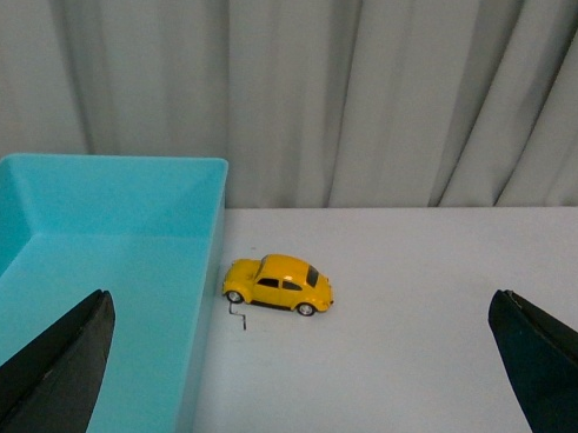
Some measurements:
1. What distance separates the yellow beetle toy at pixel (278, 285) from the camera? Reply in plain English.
The camera is separated from the yellow beetle toy at pixel (278, 285) by 17.1 in.
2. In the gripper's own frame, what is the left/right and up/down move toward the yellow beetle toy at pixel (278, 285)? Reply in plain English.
To line the gripper up with the yellow beetle toy at pixel (278, 285) in its own frame, it should move 0.6 in right and 8.6 in down.
